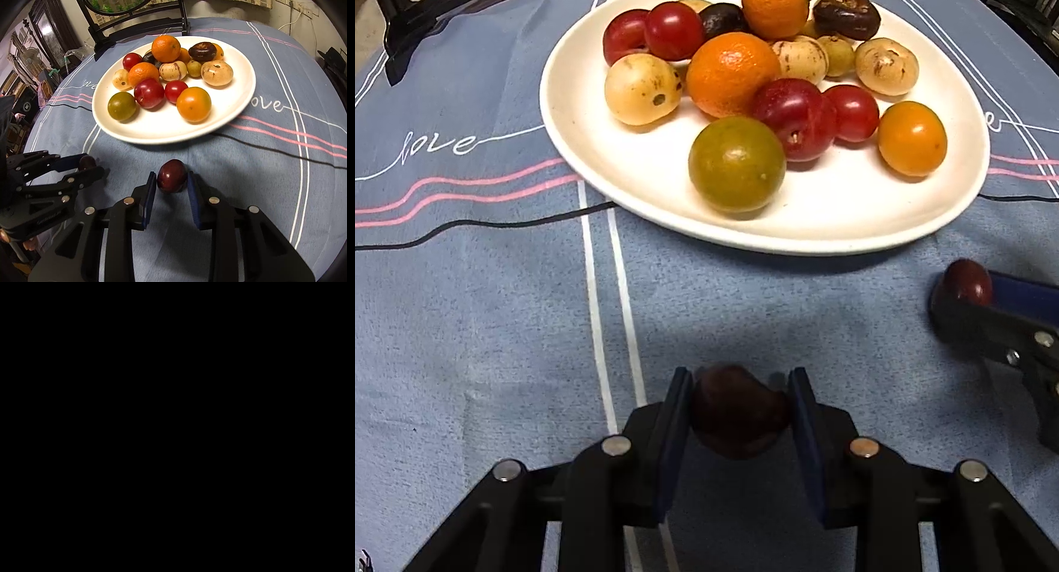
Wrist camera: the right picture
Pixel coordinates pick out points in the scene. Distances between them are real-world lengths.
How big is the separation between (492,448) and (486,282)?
0.073 m

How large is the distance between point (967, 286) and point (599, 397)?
6.00 inches

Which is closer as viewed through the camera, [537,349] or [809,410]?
[809,410]

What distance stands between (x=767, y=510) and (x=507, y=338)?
124 millimetres

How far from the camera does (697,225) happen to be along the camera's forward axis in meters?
0.122

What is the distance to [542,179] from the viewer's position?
0.171 metres

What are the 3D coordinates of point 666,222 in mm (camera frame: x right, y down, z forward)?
(-13, -21, 123)

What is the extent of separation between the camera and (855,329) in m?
0.143

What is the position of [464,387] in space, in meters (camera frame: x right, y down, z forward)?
(-0.106, 0.043, 0.130)

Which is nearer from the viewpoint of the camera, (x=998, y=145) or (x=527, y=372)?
(x=527, y=372)

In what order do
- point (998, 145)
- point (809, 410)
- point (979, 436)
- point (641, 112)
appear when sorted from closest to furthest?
point (809, 410) → point (979, 436) → point (641, 112) → point (998, 145)

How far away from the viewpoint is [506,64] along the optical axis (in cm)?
21.1

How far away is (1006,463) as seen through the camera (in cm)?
11.2

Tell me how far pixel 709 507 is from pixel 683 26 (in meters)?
0.204

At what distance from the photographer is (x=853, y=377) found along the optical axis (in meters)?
0.135

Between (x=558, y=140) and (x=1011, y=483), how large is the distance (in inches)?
10.01

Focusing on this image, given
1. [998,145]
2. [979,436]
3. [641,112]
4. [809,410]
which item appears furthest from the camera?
[998,145]

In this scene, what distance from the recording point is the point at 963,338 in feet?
0.381

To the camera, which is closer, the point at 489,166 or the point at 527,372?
the point at 527,372

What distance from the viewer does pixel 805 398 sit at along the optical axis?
99 mm

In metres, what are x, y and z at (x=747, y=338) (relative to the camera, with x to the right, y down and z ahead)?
(0.016, 0.020, 0.142)

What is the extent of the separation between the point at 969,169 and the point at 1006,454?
5.52 inches

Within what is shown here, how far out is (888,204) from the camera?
157 millimetres
